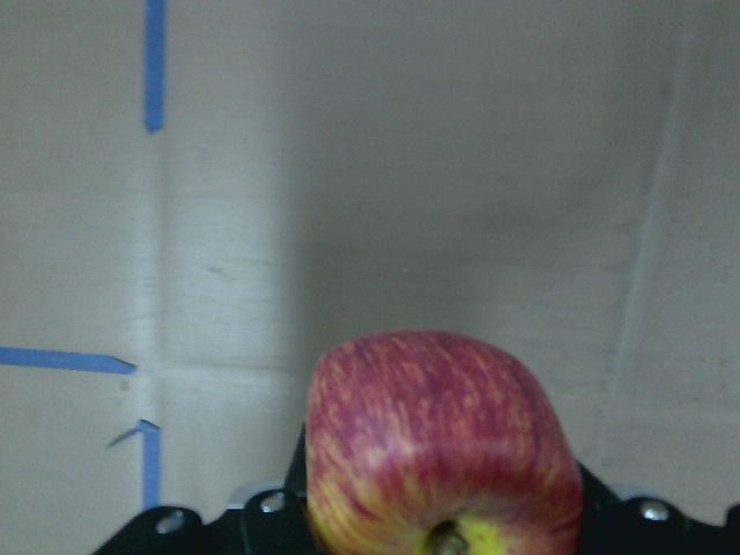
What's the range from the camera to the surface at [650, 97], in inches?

9.1 in

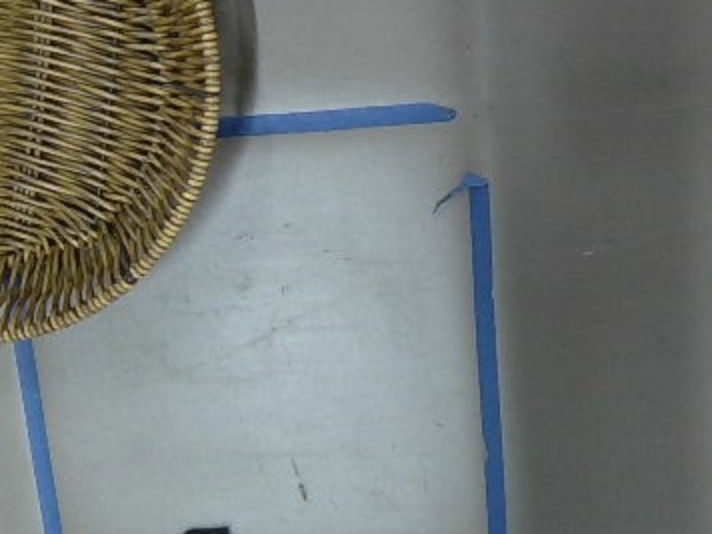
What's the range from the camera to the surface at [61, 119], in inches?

18.3 in

